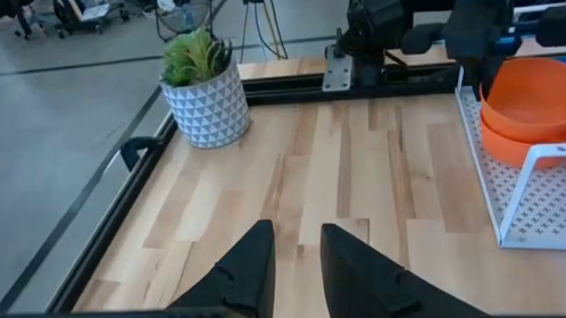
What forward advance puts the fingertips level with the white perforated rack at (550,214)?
Around 28.4 centimetres.
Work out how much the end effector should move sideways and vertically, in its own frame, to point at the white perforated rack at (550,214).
31.6 centimetres to the right / 13.2 centimetres down.
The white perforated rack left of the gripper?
No.
